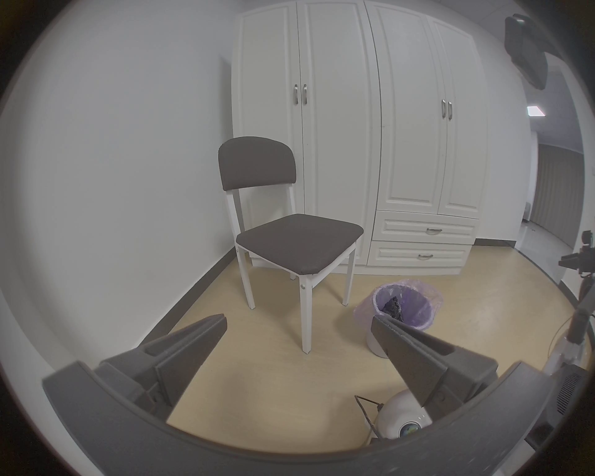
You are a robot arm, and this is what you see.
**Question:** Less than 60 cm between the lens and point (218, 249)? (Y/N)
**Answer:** N

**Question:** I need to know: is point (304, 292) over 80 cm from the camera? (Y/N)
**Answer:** N

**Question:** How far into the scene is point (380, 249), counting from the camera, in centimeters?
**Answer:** 91.9 cm

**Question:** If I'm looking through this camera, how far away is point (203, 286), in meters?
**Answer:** 0.900 m

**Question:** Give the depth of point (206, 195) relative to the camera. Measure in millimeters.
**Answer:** 915 mm

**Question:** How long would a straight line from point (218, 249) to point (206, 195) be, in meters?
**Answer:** 0.378 m

